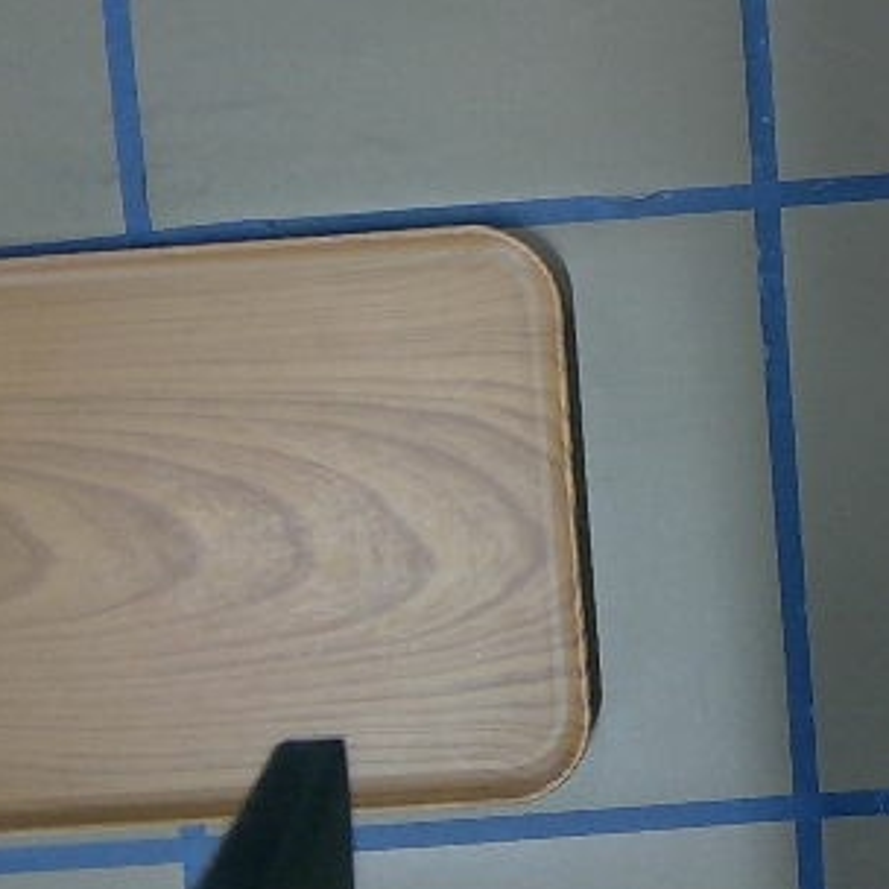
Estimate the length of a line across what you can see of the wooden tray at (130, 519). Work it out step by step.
Actual size ≈ 22.3 cm
Edge pixels: (158, 253), (195, 816)
Size in pixels = √((195 − 158)² + (816 − 253)²) = 564 px
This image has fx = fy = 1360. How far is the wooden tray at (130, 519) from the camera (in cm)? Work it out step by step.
Depth = focal length × actual size / size in pixels = 1360 × 22.3 / 564 = 53.8 cm
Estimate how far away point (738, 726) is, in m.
0.533
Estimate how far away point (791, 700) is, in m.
0.533
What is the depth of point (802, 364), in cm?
52.6
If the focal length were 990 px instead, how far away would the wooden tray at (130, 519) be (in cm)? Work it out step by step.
Depth = focal length × actual size / size in pixels = 990 × 22.3 / 564 = 39.1 cm
